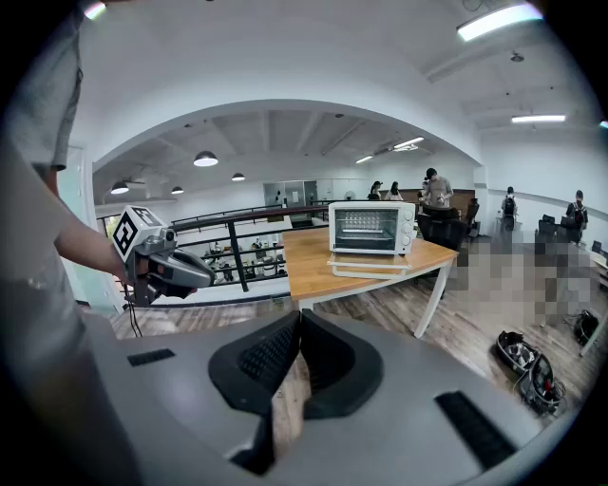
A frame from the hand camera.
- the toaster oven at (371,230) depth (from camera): 0.72m.
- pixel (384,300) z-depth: 1.38m.
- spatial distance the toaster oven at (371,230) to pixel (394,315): 1.03m.
